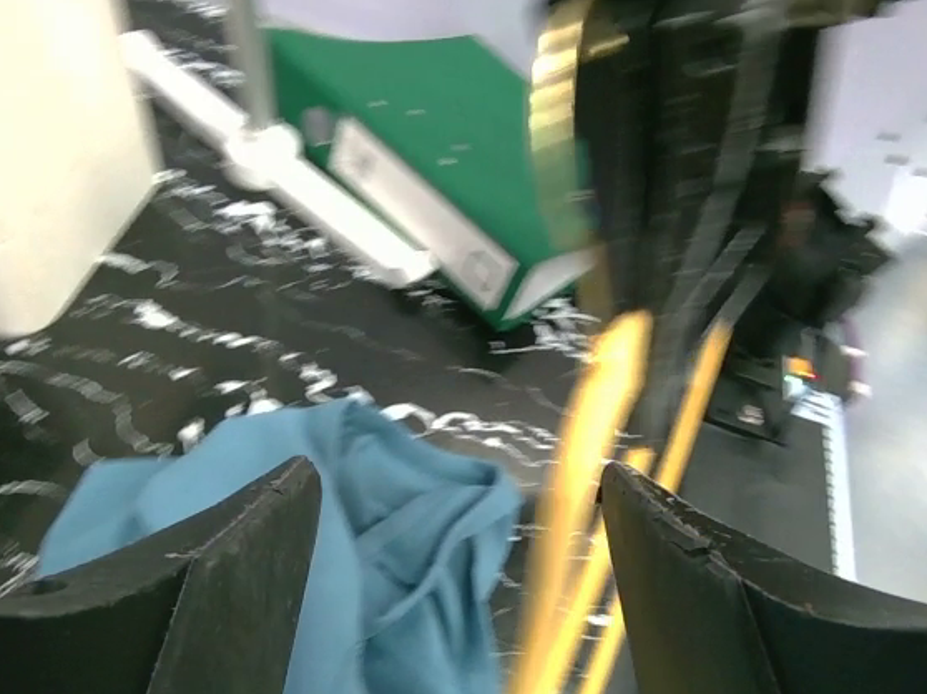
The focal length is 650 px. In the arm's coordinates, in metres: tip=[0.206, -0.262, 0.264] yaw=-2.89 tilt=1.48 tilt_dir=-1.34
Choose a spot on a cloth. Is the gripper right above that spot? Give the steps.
Cloth: at (392, 691)
Where the gripper would land: (384, 683)
Offset right in the picture ≈ 0.006 m
Offset up in the picture ≈ -0.002 m
Picture right, in the arm's axes = (cos(yaw), sin(yaw)) = (cos(-2.89), sin(-2.89)) = (-0.969, -0.249)
Picture up, in the arm's axes = (-sin(yaw), cos(yaw)) = (0.249, -0.969)
Move = offset right * picture right + offset up * picture up = 0.006 * (-0.969, -0.249) + (-0.002) * (0.249, -0.969) = (-0.006, 0.000) m
Goal = tip + move = (0.206, -0.262) + (-0.006, 0.000) = (0.200, -0.262) m
Distance to move = sqrt((-0.006)^2 + 0.000^2) = 0.006 m
Lined up (within 0.02 m)? 0.006 < 0.02, so yes
